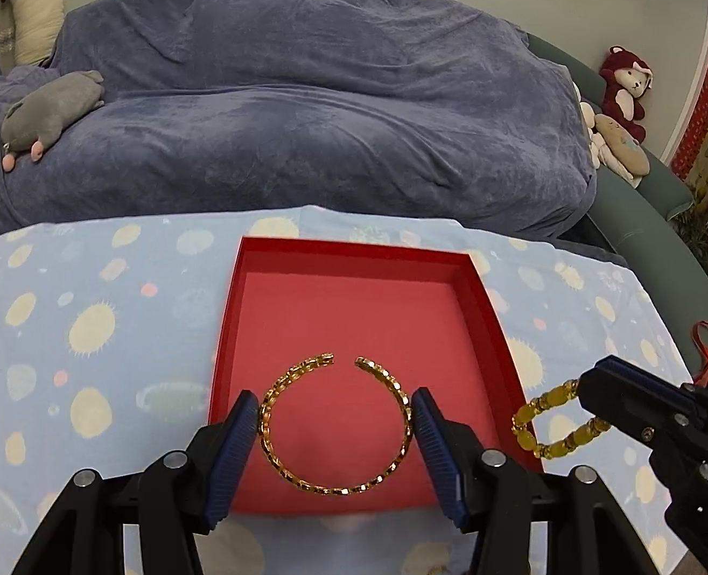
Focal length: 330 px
Estimate the distance that separates the blue-covered sofa @ (279,135) and the red box @ (347,260). In m, please.
roughly 0.554 m

Which is farther from the spot the photo was taken from, the blue-covered sofa @ (279,135) or the surface at (334,506)?
the blue-covered sofa @ (279,135)

The red box @ (347,260) and the surface at (486,253): which one is nearer to the camera?
the red box @ (347,260)

Find the depth of the surface at (64,405). In m, please.
roughly 0.196 m

